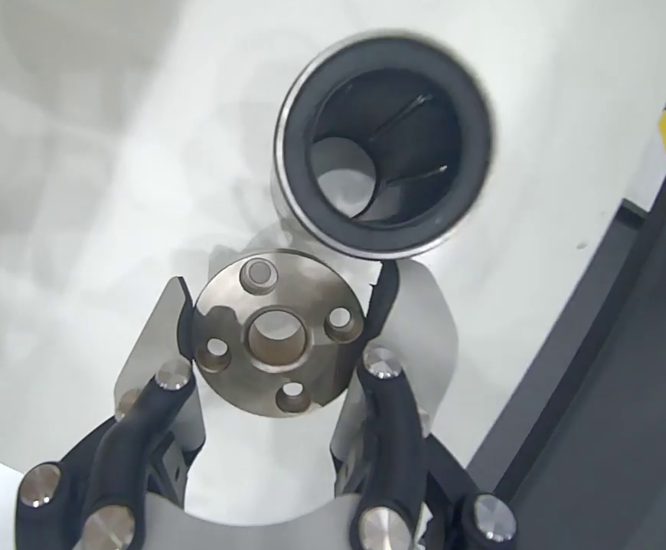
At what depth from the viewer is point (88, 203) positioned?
0.461 ft

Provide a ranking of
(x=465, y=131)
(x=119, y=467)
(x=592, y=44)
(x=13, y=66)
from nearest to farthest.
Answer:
(x=119, y=467), (x=465, y=131), (x=13, y=66), (x=592, y=44)

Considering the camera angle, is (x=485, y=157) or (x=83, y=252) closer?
(x=485, y=157)

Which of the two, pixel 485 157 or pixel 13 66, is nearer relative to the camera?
pixel 485 157

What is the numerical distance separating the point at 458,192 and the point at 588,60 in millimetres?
127

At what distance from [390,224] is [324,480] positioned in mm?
141

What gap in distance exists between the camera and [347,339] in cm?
11.0

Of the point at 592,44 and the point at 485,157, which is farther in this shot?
the point at 592,44

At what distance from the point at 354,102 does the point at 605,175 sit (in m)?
0.131

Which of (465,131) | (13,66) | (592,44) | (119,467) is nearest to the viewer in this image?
(119,467)

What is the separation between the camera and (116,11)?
13.1cm

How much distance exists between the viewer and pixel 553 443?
403 mm

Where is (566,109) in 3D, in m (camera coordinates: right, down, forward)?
(0.098, -0.070, 0.167)

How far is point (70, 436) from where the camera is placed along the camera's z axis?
154 mm

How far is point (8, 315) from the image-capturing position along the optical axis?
141mm

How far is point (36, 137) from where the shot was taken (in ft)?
0.436

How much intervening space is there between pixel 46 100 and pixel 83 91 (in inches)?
0.66

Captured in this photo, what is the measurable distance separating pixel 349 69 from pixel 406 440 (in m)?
0.083

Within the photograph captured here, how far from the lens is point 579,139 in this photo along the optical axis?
0.557 ft

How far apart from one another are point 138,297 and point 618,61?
0.232 m

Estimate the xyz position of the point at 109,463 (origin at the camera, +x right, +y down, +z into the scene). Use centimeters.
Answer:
(-4.3, 3.7, 6.3)

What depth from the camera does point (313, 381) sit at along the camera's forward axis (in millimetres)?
112

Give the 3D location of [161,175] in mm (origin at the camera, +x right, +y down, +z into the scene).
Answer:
(-71, -42, 144)
